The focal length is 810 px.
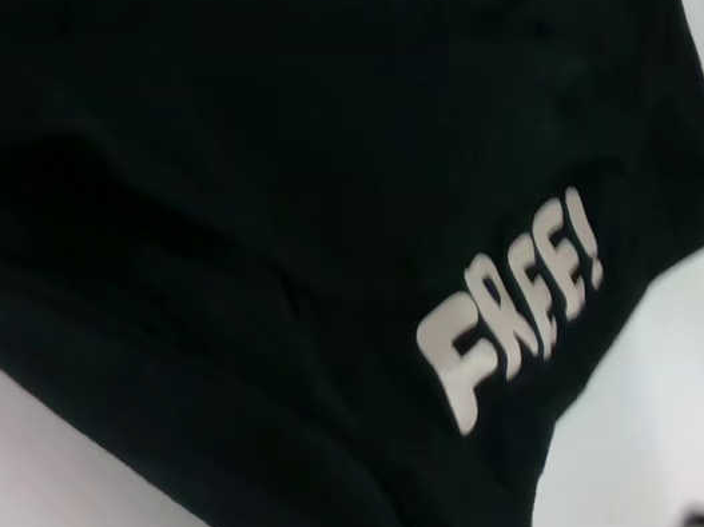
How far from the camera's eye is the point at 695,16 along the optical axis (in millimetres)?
594

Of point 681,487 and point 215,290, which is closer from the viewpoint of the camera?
point 215,290

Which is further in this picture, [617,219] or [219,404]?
[617,219]

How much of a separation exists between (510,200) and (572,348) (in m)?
0.08

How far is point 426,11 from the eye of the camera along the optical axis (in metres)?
0.33

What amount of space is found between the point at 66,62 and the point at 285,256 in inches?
3.36

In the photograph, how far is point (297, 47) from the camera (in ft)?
0.89

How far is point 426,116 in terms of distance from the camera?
12.61 inches

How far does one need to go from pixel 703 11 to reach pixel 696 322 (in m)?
0.25

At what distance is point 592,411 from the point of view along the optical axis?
15.74 inches

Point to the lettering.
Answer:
(509, 310)

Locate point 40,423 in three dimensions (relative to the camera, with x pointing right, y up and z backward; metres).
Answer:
(-0.074, -0.038, -0.195)

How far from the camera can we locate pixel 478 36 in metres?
0.36

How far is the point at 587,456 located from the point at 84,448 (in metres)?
0.26

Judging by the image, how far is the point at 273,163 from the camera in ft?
0.86

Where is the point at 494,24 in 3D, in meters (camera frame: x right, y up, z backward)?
(0.065, 0.109, -0.373)

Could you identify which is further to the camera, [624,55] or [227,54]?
[624,55]

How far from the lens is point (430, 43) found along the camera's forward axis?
327mm
